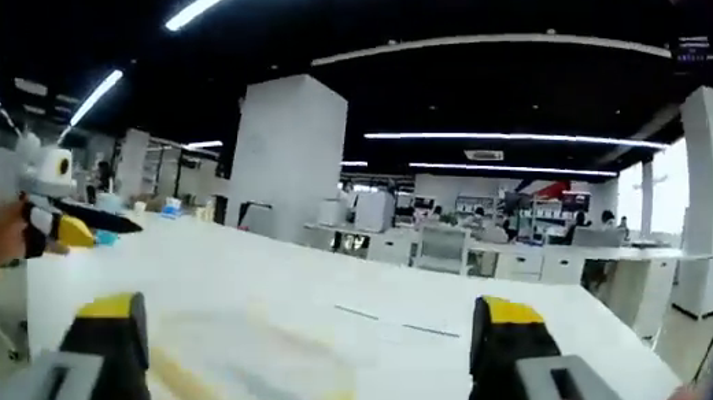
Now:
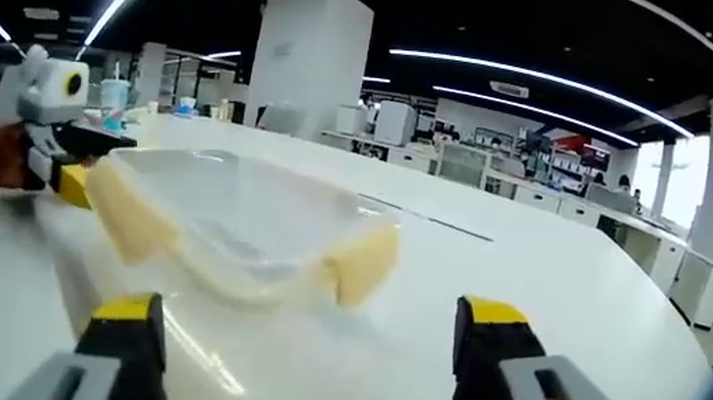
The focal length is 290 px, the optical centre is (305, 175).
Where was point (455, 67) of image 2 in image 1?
[430, 143]
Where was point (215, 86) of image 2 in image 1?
[196, 177]
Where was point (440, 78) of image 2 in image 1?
[416, 155]
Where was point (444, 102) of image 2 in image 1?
[422, 176]
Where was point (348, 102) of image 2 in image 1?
[328, 194]
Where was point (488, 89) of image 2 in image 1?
[464, 158]
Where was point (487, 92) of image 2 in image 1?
[463, 161]
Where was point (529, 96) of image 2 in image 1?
[505, 157]
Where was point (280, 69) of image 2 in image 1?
[260, 163]
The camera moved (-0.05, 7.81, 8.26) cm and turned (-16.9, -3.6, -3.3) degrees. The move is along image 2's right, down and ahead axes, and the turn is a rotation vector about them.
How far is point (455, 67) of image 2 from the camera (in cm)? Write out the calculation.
Match in image 1: (430, 143)
Lens distortion: too large to triangulate
Depth ~ 496.5 cm
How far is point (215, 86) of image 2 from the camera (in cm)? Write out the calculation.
Match in image 1: (196, 177)
Lens distortion: small
With the camera's turn undone = (196, 177) rotated by (16.9, 3.6, 3.3) degrees = (215, 84)
Shift in y = 84 - 86 = -2 px, too small to triangulate
Depth ~ 532.8 cm
